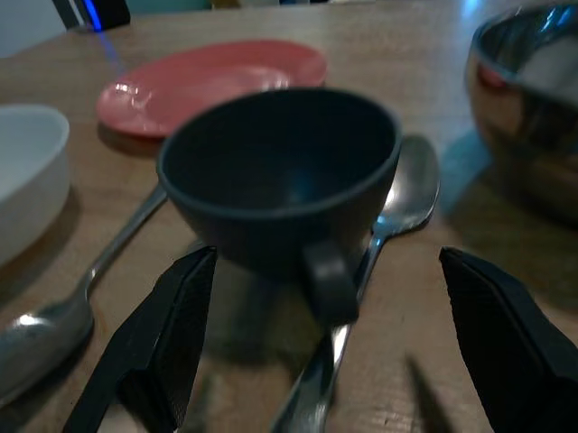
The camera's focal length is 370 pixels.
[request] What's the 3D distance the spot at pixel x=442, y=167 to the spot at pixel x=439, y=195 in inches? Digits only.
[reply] 1.1
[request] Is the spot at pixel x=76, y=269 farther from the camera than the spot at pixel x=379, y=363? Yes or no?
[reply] yes
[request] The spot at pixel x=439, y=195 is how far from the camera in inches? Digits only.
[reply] 7.8
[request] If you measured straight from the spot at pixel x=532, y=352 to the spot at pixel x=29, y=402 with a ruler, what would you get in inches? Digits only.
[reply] 6.6
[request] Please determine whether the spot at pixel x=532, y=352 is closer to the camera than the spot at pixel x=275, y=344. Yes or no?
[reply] yes
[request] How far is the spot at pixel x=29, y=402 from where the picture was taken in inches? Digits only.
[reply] 5.5
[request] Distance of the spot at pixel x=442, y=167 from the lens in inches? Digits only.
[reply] 8.6
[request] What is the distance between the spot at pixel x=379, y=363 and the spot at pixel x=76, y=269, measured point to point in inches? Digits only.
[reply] 6.3
